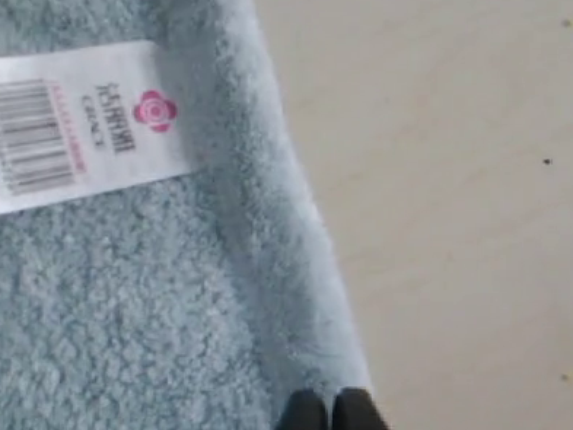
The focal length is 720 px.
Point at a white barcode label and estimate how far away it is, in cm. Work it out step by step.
Position in the image: (64, 124)
Edge pixels: (52, 53), (84, 196)
Size in the image = √((84 - 52)² + (196 - 53)²) = 147 px
Real size ≈ 3.2 cm
Distance from the camera = focal length · real size / size in the image = 720 · 3.2 / 147 = 15.7 cm
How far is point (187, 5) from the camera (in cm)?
16.1
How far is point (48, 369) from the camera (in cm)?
15.9
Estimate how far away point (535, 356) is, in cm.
16.5
